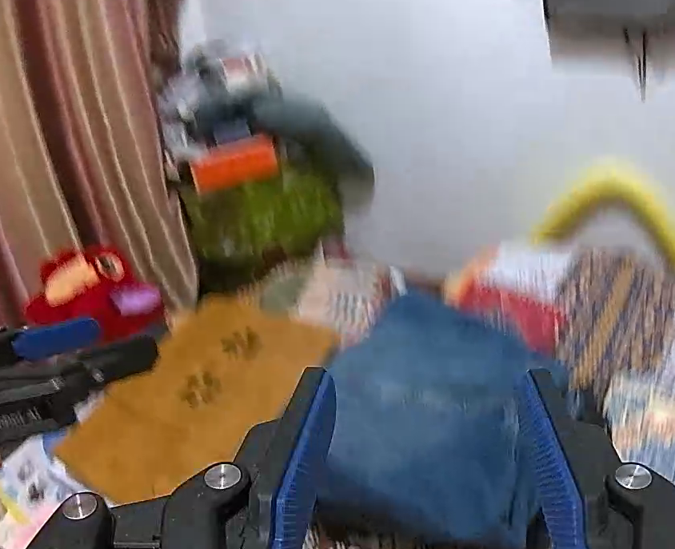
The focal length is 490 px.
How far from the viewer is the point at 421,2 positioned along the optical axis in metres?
1.319

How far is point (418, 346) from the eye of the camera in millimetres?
490

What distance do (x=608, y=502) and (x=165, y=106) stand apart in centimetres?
195.5

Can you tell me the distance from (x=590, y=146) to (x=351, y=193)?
35.70 inches

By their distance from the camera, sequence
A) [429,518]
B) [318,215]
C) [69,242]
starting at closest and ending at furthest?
[429,518] → [69,242] → [318,215]

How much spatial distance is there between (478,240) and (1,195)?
1602mm

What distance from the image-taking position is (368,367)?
48.0 centimetres

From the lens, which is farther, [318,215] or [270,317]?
[318,215]

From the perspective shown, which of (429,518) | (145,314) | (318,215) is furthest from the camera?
(318,215)

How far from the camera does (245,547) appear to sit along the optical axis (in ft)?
0.219

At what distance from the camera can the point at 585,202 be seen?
1.269 metres

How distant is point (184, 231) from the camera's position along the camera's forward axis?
1.755 metres

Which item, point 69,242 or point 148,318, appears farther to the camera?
point 69,242

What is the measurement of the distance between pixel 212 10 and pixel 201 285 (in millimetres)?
1166

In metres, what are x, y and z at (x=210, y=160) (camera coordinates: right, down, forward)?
(-0.394, -0.340, 1.445)

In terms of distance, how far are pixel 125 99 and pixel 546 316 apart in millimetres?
1588

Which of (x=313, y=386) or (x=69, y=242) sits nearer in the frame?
(x=313, y=386)

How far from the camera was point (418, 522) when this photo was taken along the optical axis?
33.2cm

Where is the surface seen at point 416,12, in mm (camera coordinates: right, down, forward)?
(216, -801, 1343)

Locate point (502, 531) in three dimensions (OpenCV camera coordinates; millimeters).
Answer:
(109, 183, 299)

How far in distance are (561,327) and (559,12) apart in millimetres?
881

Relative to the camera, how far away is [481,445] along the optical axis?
0.359 m

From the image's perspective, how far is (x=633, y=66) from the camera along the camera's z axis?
40.32 inches
